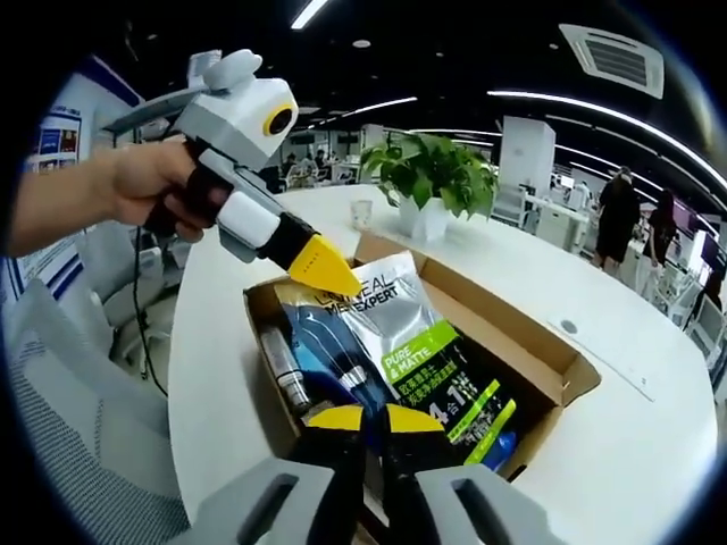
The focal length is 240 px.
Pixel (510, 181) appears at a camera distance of 168.4 inches.
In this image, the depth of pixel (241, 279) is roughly 17.3 inches.
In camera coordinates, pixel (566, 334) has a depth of 12.7 inches.
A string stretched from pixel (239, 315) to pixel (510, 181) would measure 223.3 inches.
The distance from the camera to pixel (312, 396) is 8.4 inches.
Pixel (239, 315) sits 13.6 inches from the camera.
